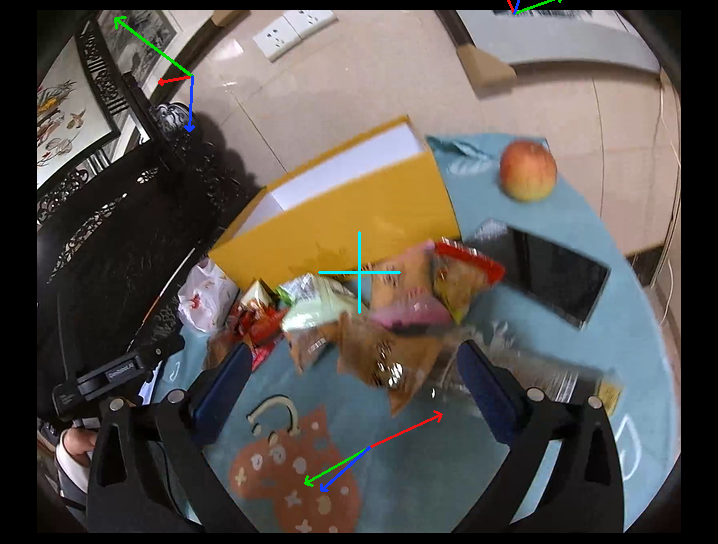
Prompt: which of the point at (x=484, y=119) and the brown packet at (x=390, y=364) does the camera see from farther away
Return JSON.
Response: {"estimate": "point at (x=484, y=119)"}

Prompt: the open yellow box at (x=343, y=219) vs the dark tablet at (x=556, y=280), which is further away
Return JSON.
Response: {"estimate": "open yellow box"}

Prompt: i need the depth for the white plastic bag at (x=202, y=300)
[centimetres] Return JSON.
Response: {"estimate_cm": 39.8}

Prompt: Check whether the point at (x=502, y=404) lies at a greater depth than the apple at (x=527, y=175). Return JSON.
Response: {"estimate": false}

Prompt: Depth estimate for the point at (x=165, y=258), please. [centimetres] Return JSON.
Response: {"estimate_cm": 43.7}

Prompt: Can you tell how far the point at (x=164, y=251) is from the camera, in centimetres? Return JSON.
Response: {"estimate_cm": 43.8}

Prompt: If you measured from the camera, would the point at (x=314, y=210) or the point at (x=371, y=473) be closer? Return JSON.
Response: {"estimate": "point at (x=371, y=473)"}

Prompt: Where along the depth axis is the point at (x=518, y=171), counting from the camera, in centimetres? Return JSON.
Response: {"estimate_cm": 21.7}

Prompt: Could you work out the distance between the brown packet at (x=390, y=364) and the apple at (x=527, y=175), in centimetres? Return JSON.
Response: {"estimate_cm": 24.5}

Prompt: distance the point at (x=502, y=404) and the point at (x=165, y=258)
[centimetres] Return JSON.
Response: {"estimate_cm": 61.4}

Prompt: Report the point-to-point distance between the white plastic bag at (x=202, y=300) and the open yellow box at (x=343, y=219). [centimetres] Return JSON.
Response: {"estimate_cm": 33.1}

